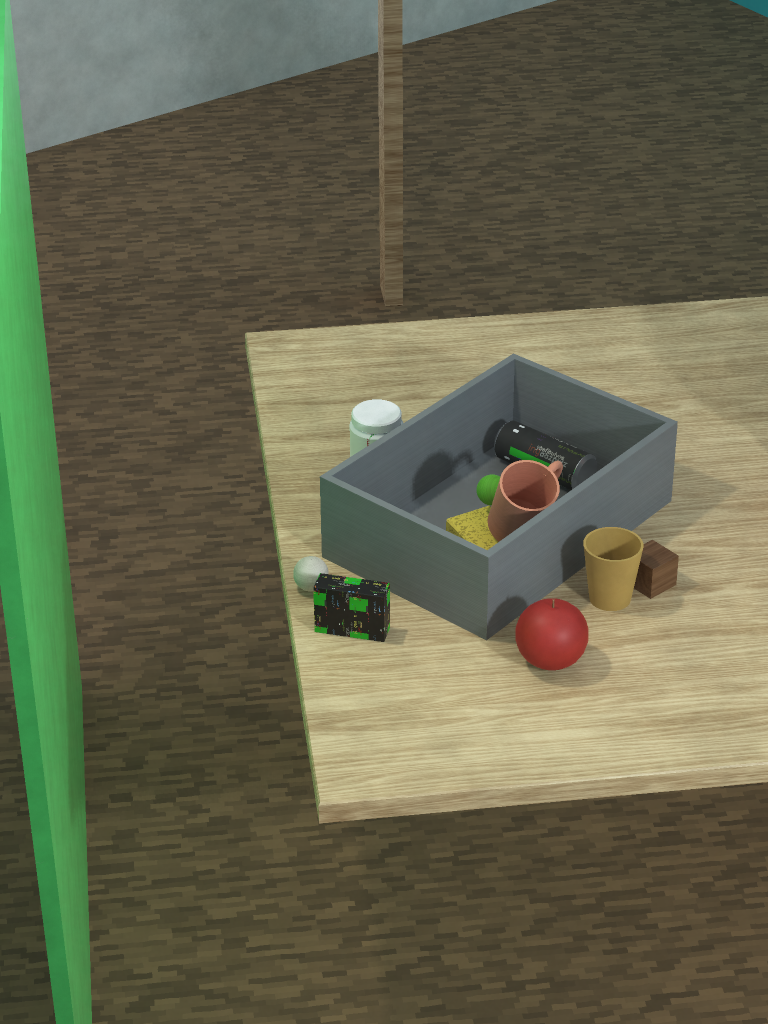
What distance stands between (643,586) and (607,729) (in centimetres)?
25.9

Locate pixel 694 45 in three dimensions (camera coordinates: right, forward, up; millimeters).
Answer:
(780, 5681, 1172)

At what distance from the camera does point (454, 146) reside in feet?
17.09

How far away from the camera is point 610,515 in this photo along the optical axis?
9.118ft

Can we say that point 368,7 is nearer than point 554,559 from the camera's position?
No

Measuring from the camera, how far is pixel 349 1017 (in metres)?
3.01

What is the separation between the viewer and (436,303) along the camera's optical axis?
4604 millimetres

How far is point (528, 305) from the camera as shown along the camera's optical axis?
4.59 m

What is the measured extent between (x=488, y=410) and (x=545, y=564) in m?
0.32

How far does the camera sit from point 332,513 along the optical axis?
274.3 cm

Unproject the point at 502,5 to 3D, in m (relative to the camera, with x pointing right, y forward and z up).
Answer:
(0.306, 5.829, 1.306)

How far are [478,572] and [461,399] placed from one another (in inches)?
13.82

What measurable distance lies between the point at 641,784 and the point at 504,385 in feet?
2.25

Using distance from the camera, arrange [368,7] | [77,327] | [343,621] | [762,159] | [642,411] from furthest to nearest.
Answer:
[368,7]
[762,159]
[77,327]
[642,411]
[343,621]

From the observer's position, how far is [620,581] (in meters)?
2.67

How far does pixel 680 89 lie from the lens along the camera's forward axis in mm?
5462

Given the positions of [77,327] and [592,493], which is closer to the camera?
[592,493]
